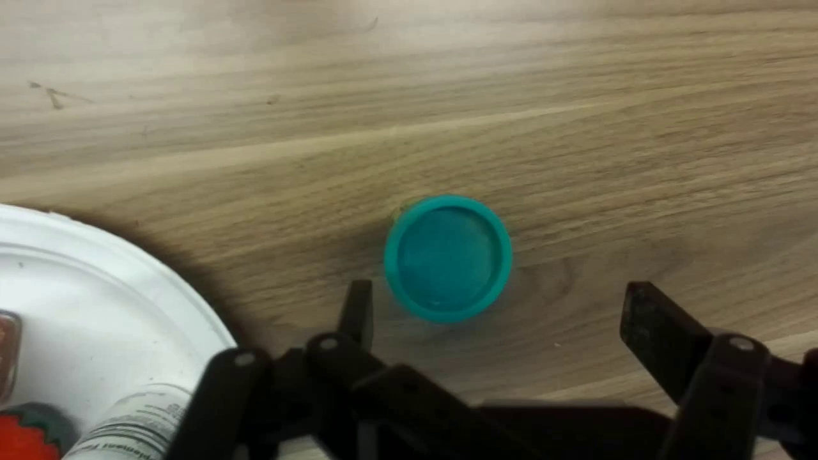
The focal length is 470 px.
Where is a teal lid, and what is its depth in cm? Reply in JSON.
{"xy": [448, 259], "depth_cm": 18.7}
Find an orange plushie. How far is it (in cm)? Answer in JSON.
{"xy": [25, 440], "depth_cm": 19.6}
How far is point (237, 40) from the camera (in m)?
0.204
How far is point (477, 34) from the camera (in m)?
0.218
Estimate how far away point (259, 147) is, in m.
0.214
